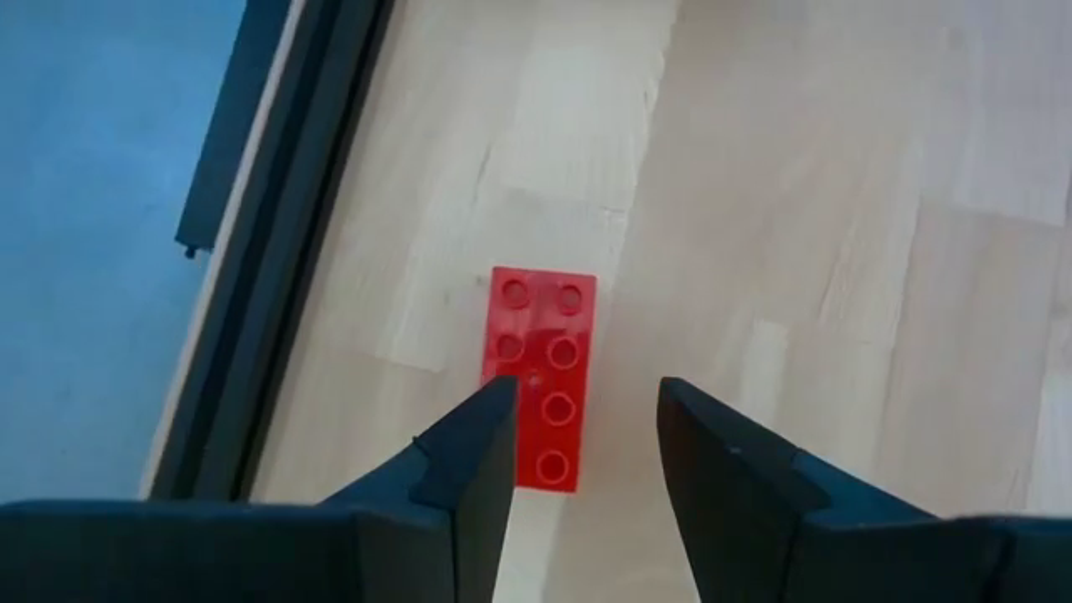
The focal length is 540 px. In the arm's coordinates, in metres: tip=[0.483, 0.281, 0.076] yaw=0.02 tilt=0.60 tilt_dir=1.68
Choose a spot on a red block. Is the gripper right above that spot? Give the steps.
Red block: pixel (543, 377)
Spot straight below the gripper: (588, 414)
Gap right in the picture: about -0.013 m
Gap up in the picture: about 0.010 m
Picture right, in the arm's axes = (cos(yaw), sin(yaw)) = (cos(0.02), sin(0.02)) = (1.000, 0.020)
Picture up, in the arm's axes = (-sin(yaw), cos(yaw)) = (-0.020, 1.000)
Move = gap right * picture right + gap up * picture up = -0.013 * (1.000, 0.020) + 0.010 * (-0.020, 1.000) = (-0.013, 0.010) m
Target = tip + move = (0.483, 0.281) + (-0.013, 0.010) = (0.470, 0.291) m
Length of the move = sqrt((-0.013)^2 + 0.010^2) = 0.016 m
Lined up (within 0.02 m)? 0.016 < 0.02, so yes
